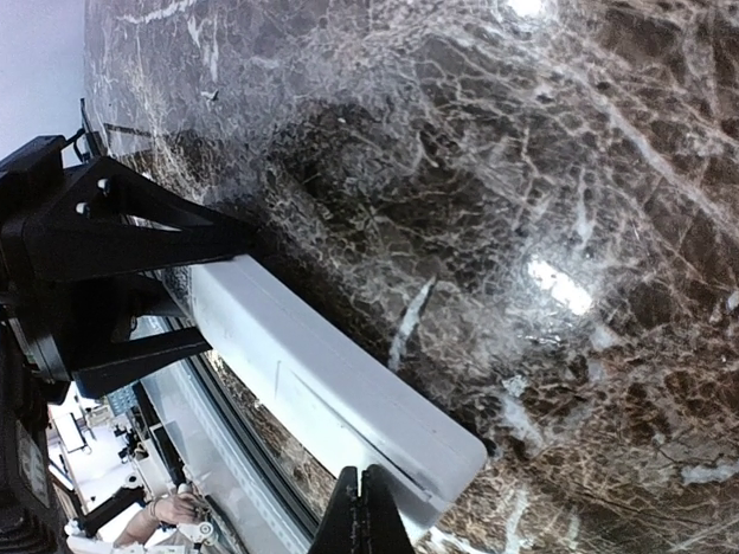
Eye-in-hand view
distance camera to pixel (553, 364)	8 cm
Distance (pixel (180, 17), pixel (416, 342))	18 cm
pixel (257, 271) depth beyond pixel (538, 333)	6 cm
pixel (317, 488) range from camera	19 cm
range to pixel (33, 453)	9 cm
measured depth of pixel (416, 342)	10 cm
